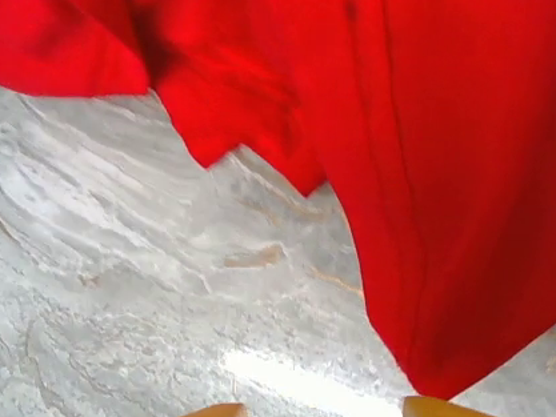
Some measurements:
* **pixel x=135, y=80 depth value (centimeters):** 17.9
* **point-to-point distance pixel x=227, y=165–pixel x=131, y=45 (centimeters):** 4.9
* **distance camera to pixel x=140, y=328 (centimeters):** 20.5
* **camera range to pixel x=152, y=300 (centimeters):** 20.1
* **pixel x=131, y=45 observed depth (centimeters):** 15.7
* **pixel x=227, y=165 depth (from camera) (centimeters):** 18.3
